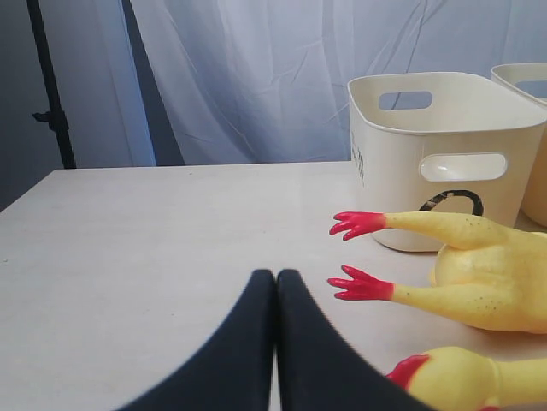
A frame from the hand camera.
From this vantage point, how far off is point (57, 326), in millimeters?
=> Approximately 403 millimeters.
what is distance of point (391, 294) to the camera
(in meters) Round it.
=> Approximately 0.31 meters.
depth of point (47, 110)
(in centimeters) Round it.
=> Approximately 87 centimeters.
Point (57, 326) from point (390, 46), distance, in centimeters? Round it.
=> Approximately 68 centimeters.
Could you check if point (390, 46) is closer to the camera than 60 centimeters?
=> No.
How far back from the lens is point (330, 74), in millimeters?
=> Approximately 806 millimeters.
